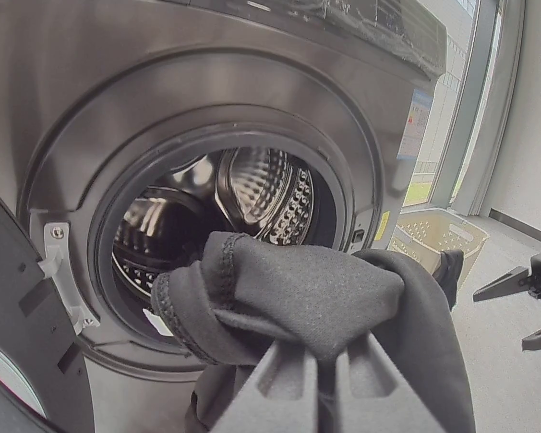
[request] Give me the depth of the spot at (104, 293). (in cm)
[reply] 24.3
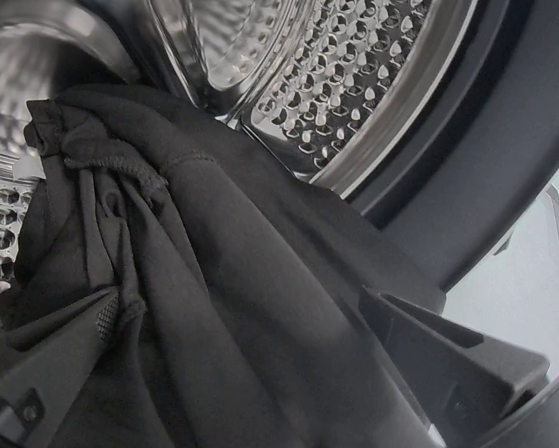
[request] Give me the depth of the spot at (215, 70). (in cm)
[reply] 26.1
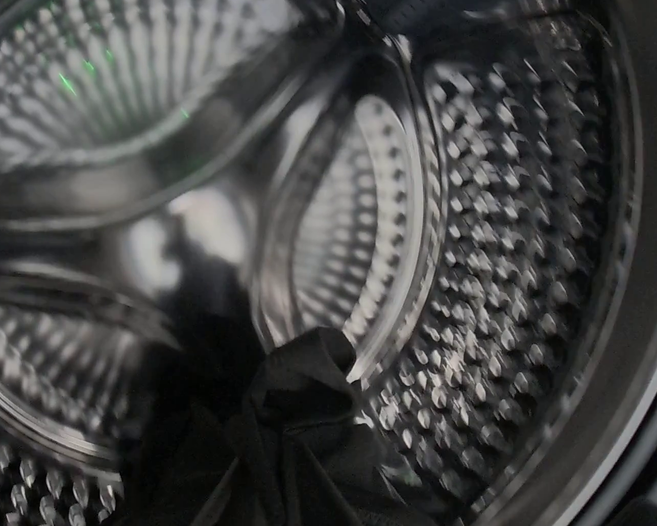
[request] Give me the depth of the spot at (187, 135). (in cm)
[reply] 13.3
